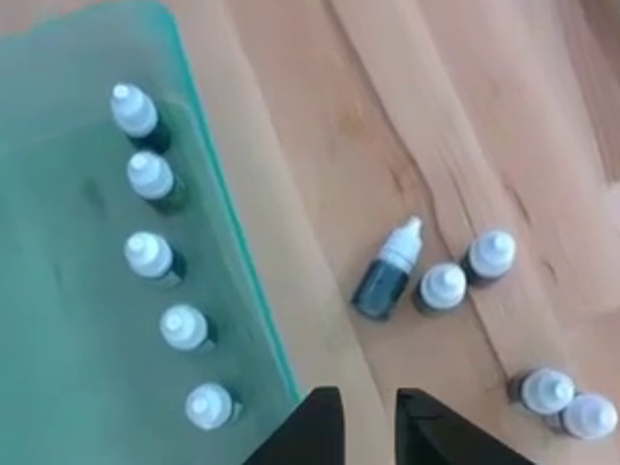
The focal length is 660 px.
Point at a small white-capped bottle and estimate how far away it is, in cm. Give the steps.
Position in the image: (214, 407)
Opposite edges: (193, 389), (227, 424)
Apparent size = sqrt((227 - 193)**2 + (424 - 389)**2) = 49 px
Actual size ~ 2.0 cm
Depth = focal length * actual size / apparent size = 660 * 2.0 / 49 = 26.9 cm
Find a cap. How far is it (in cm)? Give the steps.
Position in the image: (151, 179)
Opposite edges: (138, 153), (160, 197)
Apparent size = sqrt((160 - 138)**2 + (197 - 153)**2) = 49 px
Actual size ~ 2.0 cm
Depth = focal length * actual size / apparent size = 660 * 2.0 / 49 = 26.9 cm
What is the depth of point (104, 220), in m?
0.314
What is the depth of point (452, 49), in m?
0.321
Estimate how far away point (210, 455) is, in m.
0.296
